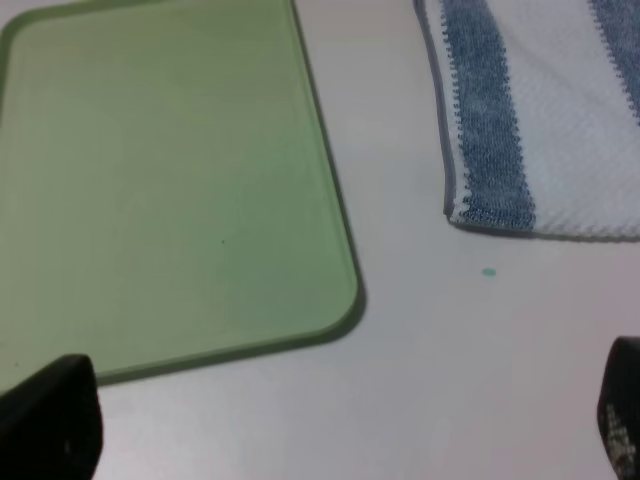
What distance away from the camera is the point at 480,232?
423 mm

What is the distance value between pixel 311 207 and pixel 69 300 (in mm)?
176

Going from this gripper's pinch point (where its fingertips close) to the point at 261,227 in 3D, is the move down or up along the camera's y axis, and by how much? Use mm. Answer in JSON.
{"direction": "up", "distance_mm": 42}

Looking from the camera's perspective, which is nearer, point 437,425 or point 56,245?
point 437,425

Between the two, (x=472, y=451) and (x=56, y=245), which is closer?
(x=472, y=451)

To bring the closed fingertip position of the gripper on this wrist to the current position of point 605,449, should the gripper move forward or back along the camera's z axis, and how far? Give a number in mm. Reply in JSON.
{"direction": "back", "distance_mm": 28}

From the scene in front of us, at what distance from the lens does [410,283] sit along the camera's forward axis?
404 mm

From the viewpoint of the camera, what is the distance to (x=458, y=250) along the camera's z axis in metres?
0.415

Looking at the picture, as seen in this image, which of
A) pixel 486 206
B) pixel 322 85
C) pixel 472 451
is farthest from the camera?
pixel 322 85

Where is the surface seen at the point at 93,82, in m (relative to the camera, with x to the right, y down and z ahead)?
(-0.196, -0.137, 0.520)

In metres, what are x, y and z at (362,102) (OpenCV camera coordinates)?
(0.031, -0.115, 0.494)

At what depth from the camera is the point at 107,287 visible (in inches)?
16.29

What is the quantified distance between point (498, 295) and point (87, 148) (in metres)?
0.330

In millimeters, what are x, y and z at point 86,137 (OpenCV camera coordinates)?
(-190, -85, 487)

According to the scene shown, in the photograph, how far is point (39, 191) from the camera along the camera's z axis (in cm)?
46.1

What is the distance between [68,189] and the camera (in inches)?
18.13

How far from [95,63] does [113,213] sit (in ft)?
0.544

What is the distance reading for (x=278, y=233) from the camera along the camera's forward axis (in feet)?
1.403

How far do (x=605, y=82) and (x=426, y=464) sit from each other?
33.1 cm

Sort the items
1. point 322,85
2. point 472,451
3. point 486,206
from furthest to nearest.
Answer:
point 322,85 > point 486,206 > point 472,451

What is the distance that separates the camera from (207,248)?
0.425 m

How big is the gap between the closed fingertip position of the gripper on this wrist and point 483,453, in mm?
254

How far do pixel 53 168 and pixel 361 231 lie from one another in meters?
0.245

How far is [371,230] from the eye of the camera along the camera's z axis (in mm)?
428

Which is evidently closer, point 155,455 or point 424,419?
point 155,455

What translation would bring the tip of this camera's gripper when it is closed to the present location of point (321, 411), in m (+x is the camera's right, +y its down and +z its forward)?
(-0.005, 0.070, 0.239)

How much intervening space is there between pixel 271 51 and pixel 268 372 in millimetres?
290
